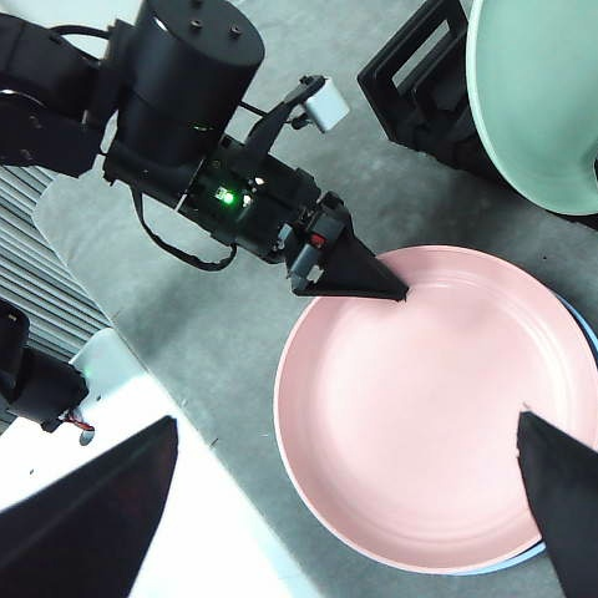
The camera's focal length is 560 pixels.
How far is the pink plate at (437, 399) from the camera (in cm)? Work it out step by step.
Physical size ≈ 20.4 cm
Edge pixels: (343, 540), (533, 278)
Apparent size = √((533 - 343)² + (540 - 278)²) = 324 px
Distance = focal length × physical size / apparent size = 560 × 20.4 / 324 = 35.3 cm
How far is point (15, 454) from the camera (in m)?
0.569
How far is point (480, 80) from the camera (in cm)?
31.9
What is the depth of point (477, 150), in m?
0.466
